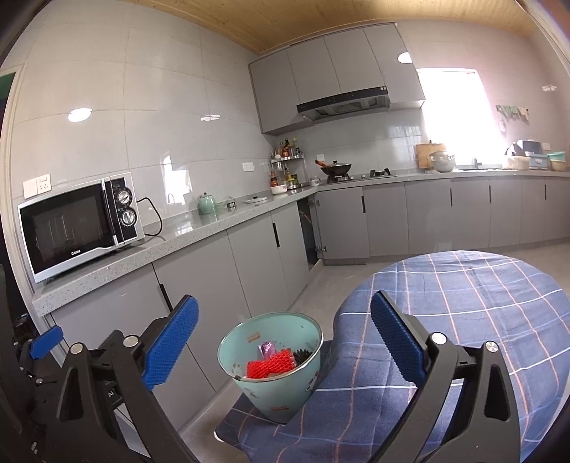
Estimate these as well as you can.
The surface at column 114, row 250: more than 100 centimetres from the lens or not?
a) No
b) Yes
a
